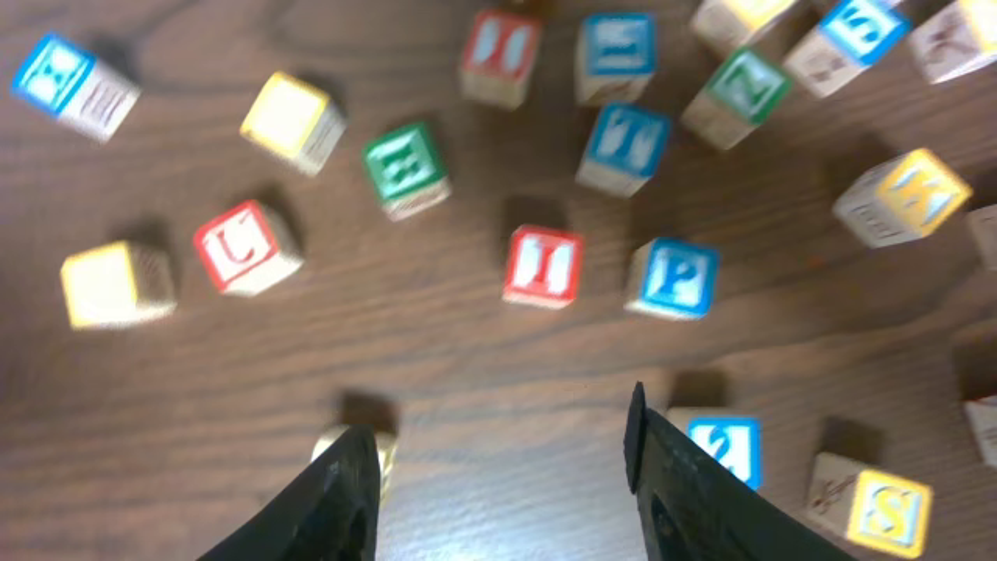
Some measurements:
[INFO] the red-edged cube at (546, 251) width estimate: 3.2 cm
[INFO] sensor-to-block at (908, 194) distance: 22.3 cm
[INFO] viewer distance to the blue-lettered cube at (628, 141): 22.7 cm
